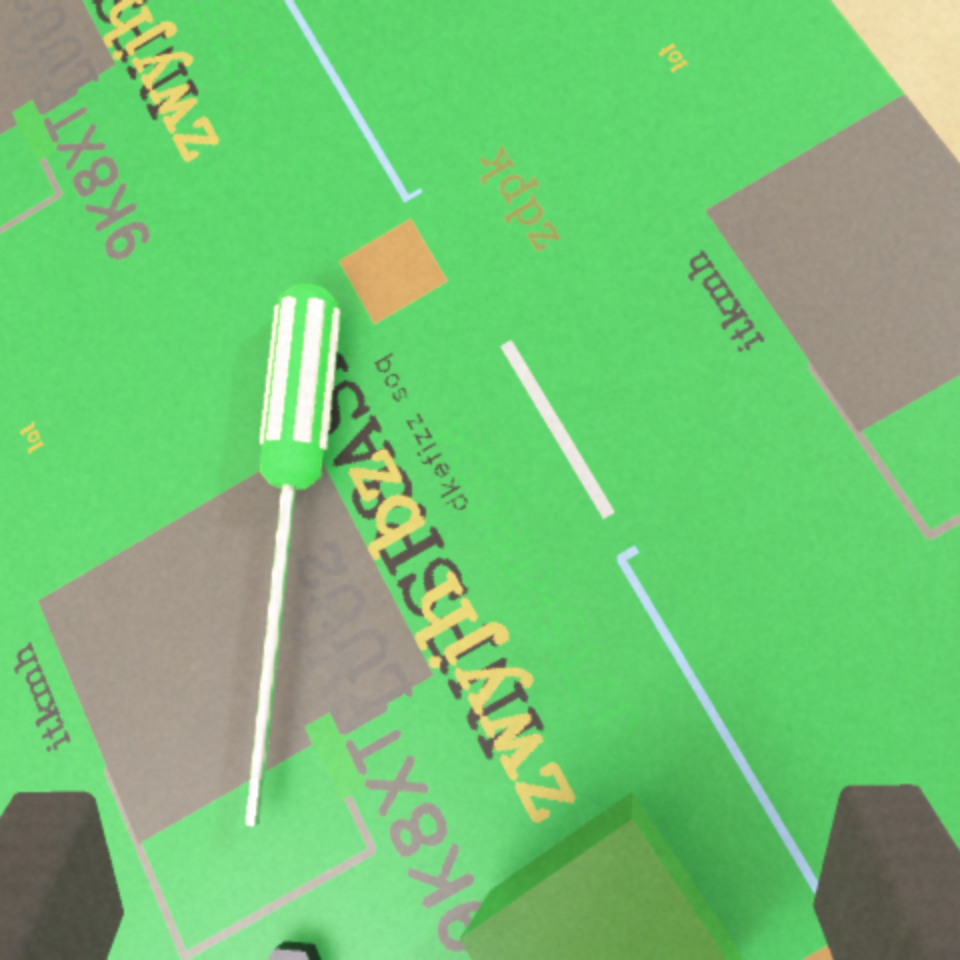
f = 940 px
Query: Along the approach axis only, how far from the fingertips to the cube?
A) 1.6 centimeters
B) 3.3 centimeters
C) 7.0 centimeters
D) 14.8 centimeters
Result: B) 3.3 centimeters
Query: Along the approach axis only, how far from the fingertips to the screwdriver?
A) 36.0 centimeters
B) 20.6 centimeters
C) 11.8 centimeters
D) 62.7 centimeters
Result: C) 11.8 centimeters
Query: Along the approach axis only, how far from the fingertips to point (753, 403)?
A) 12.4 centimeters
B) 17.9 centimeters
Result: A) 12.4 centimeters
Query: Along the approach axis only, how far from the fingertips to point (565, 261)?
A) 23.3 centimeters
B) 15.4 centimeters
Result: B) 15.4 centimeters
Query: Sighting down the gripper, is point (565, 261) within 2 centimeters of that line?
A) No
B) Yes
Result: A) No
Query: For the fingers to point straight at the cube, how much horizontal and vertical travel is needed?
A) 2.4 centimeters to the left and 5.1 centimeters up
B) 2.4 centimeters to the left and 5.1 centimeters down
C) 2.4 centimeters to the right and 5.1 centimeters down
D) 2.4 centimeters to the right and 5.1 centimeters up
Result: C) 2.4 centimeters to the right and 5.1 centimeters down
Query: How far should the hand move laterally to line up with the screwdriver?
A) 4.3 centimeters to the right
B) 4.3 centimeters to the left
Result: B) 4.3 centimeters to the left
